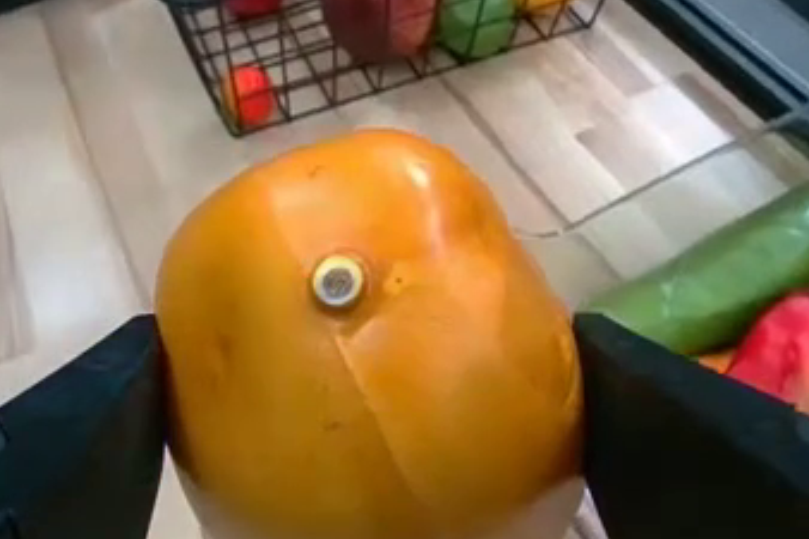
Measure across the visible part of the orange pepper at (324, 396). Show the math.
Actual size ≈ 4.9 cm
Edge pixels: (168, 435), (570, 335)
Size in pixels = √((570 - 168)² + (435 - 335)²) = 414 px
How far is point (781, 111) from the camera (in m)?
0.424
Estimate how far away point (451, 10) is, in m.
0.460
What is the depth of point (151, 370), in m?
0.092
